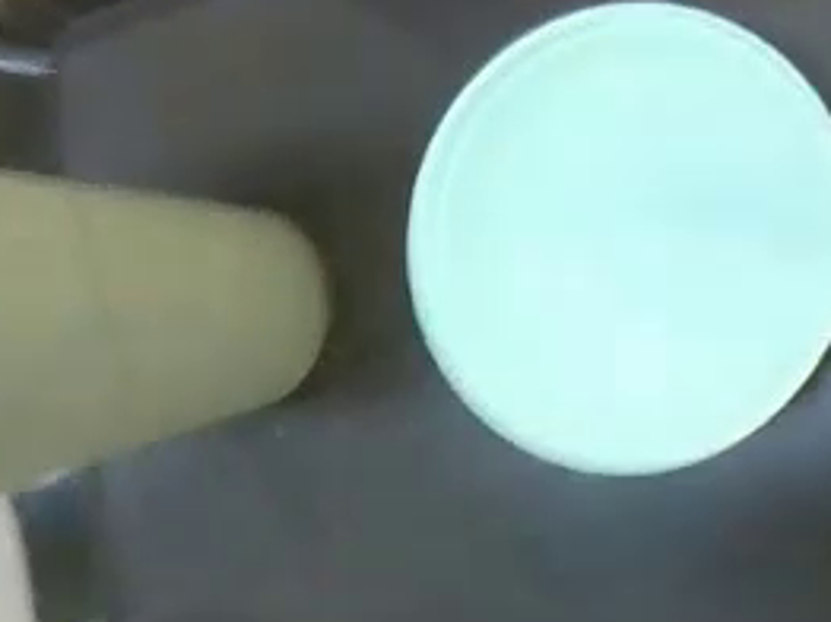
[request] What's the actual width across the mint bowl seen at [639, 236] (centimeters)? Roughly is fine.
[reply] 11
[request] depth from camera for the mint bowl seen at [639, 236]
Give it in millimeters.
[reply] 319
